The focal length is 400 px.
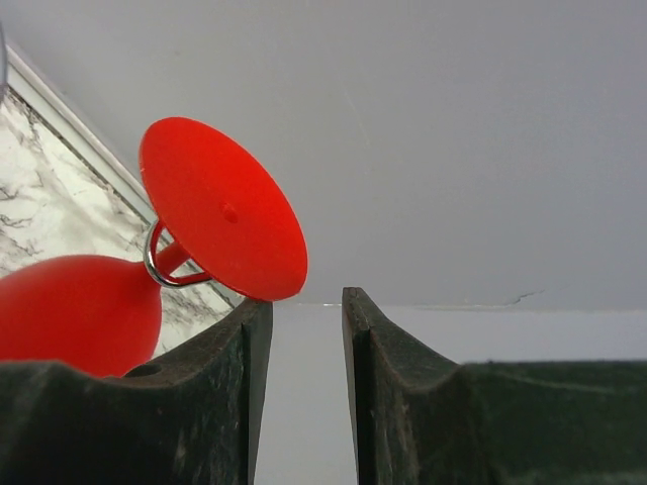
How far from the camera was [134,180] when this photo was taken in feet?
1.576

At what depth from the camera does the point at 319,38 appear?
0.293 m

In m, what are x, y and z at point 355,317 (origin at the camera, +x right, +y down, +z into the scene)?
(0.008, 0.020, 0.109)

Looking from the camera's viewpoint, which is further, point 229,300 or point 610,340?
point 229,300

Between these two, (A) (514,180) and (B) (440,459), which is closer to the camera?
(B) (440,459)

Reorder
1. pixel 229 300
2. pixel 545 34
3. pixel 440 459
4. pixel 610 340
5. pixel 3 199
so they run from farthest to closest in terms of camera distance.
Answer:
pixel 229 300 > pixel 610 340 > pixel 3 199 > pixel 545 34 > pixel 440 459

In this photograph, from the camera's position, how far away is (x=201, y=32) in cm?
31.8

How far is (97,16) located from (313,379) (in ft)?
1.498

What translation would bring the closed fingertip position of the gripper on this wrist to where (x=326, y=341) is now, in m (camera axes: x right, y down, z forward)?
(0.008, 0.118, 0.411)

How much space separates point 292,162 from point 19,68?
279 millimetres

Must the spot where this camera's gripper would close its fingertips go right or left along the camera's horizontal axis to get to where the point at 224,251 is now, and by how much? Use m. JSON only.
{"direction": "left", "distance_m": 0.024}

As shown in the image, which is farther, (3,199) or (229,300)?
(229,300)

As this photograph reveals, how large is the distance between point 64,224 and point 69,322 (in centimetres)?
33.6

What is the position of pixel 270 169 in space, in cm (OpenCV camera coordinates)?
(-5.7, -7.8, 41.4)

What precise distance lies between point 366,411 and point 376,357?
0.011 metres

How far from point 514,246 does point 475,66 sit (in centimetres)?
19.0

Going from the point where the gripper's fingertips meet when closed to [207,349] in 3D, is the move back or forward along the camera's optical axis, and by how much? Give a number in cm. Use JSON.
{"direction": "back", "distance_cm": 6.2}

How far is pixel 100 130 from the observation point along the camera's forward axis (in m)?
0.442

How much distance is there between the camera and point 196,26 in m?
0.314

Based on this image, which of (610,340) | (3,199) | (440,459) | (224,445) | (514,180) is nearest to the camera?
(440,459)

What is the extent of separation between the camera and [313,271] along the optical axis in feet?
1.769

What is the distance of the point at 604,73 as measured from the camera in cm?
25.4

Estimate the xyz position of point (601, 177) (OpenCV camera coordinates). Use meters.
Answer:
(0.216, -0.053, 0.309)

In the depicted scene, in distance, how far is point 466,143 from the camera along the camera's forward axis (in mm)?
324

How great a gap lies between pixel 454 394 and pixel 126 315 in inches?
5.48

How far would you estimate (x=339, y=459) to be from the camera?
44.5cm

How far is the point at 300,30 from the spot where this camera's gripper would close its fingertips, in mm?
228
